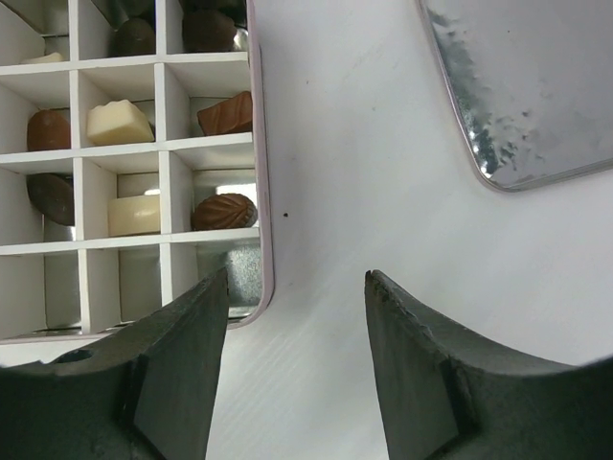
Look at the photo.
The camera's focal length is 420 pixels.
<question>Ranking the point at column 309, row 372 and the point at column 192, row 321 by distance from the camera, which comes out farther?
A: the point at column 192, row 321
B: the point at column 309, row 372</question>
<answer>B</answer>
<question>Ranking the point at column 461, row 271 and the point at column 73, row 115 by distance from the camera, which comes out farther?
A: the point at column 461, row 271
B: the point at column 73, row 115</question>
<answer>A</answer>
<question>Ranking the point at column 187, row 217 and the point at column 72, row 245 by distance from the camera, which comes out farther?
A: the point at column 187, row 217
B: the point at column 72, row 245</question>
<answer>A</answer>
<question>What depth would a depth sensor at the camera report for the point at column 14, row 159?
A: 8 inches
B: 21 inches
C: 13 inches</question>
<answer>A</answer>
